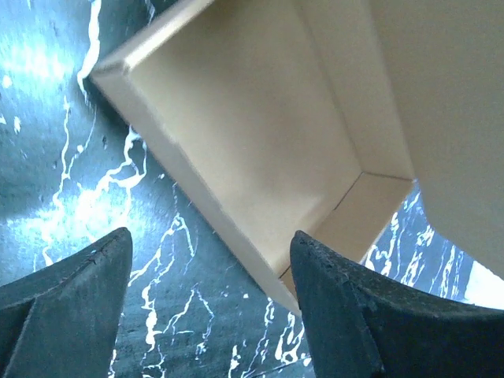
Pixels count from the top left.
- Robot self-check: advance 0.2 m in gripper direction; still short of the box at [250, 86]?
- No.
- To center the gripper on the box, go left or right?
- Hmm, right.
